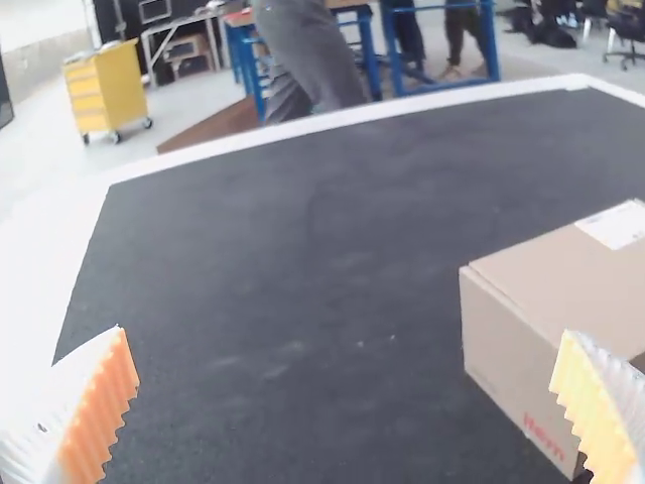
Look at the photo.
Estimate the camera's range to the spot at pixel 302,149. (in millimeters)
I'd say 877 mm.
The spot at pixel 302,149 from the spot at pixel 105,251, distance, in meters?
Somewhere around 0.366 m.
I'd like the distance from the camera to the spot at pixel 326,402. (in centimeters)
Approximately 37.6 cm.
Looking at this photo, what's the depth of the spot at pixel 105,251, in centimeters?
65.3 cm from the camera.
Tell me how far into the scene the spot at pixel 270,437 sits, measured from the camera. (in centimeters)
Around 35.2 cm.
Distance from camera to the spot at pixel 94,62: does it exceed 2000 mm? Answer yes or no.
Yes
